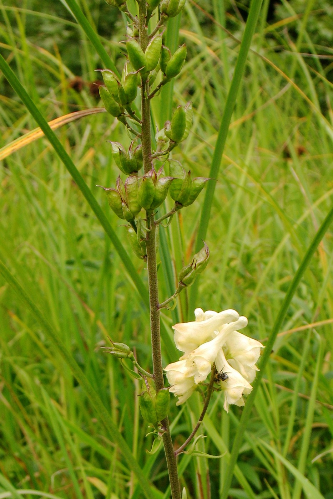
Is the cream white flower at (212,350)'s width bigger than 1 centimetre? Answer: yes
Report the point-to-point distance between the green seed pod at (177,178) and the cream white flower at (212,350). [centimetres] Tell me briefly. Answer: Roughly 6.0 centimetres.
